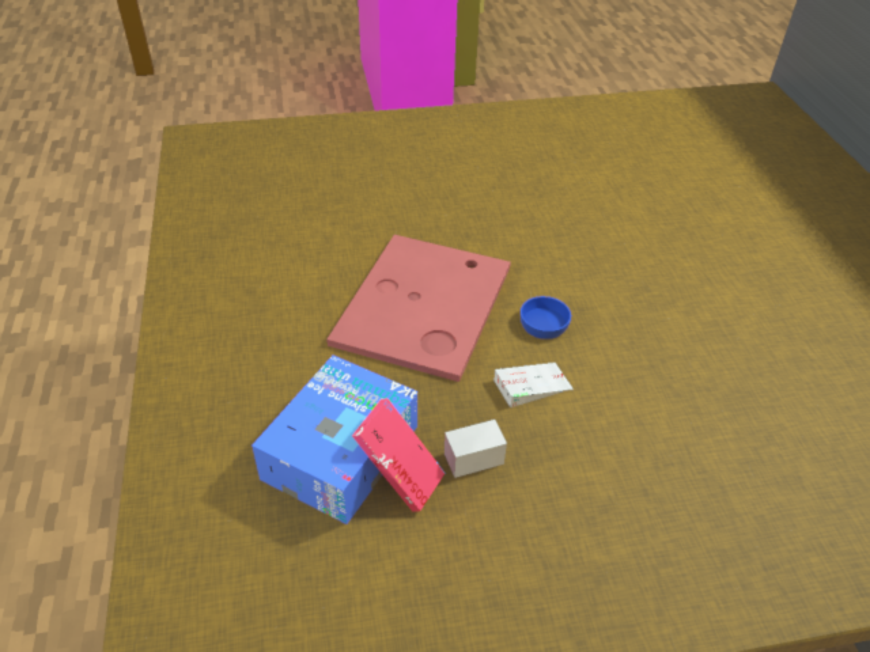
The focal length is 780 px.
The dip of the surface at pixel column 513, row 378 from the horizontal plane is 13 deg.
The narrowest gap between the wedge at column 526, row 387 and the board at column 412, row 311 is 4 centimeters.
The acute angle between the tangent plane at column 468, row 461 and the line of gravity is 1 deg.
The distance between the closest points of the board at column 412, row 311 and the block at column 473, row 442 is 9 centimeters.
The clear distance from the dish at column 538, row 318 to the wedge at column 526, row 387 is 4 centimeters.
